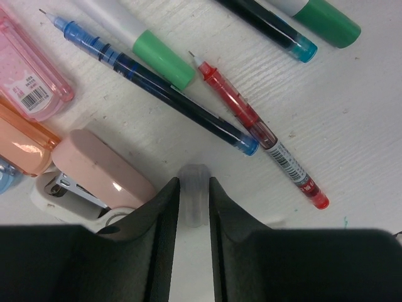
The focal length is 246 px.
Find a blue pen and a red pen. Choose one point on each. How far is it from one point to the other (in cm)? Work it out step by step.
Blue pen: at (164, 90), depth: about 12.1 cm
Red pen: at (261, 132), depth: about 13.3 cm
Offset across the image: about 5.4 cm
Depth offset = 13.3 - 12.1 = 1.2 cm
Total distance = sqrt(offset across the image^2 + depth offset^2) = sqrt(5.4^2 + 1.2^2) = 5.5 cm
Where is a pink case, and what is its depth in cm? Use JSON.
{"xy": [28, 71], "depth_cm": 11.0}
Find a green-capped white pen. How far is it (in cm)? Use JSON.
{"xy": [160, 58], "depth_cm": 11.4}
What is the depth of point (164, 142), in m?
0.14
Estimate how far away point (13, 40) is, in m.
0.11
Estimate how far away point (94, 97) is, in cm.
12.8
